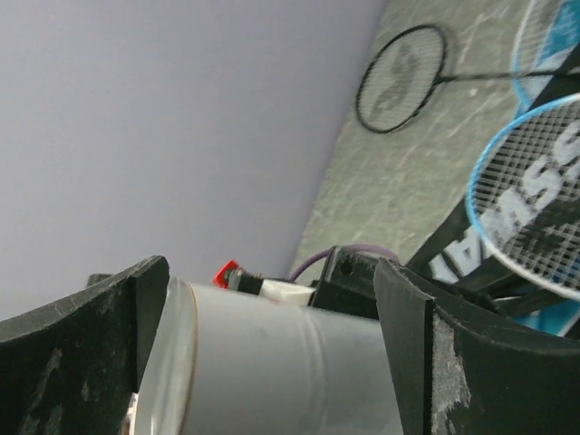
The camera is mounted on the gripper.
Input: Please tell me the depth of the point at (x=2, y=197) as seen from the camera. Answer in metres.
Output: roughly 0.655 metres
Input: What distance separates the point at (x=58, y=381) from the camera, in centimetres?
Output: roughly 7.8 centimetres
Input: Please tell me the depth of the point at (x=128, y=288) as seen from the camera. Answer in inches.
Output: roughly 4.5 inches
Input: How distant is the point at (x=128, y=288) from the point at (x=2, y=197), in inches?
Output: roughly 27.5 inches
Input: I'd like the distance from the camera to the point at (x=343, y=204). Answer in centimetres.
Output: roughly 77.4 centimetres
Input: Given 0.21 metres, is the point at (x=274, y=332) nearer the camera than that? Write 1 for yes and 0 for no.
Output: 1
